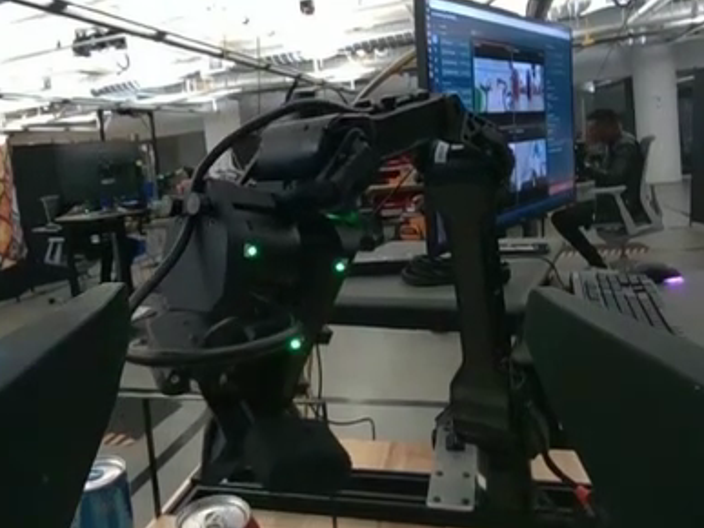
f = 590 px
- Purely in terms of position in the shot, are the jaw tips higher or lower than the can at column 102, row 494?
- Higher
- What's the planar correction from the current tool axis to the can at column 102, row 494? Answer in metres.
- Left: 0.146 metres; down: 0.308 metres
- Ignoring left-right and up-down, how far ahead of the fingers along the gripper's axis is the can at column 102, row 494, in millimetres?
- 254 millimetres
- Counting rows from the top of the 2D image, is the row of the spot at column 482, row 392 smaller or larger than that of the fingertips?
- Larger
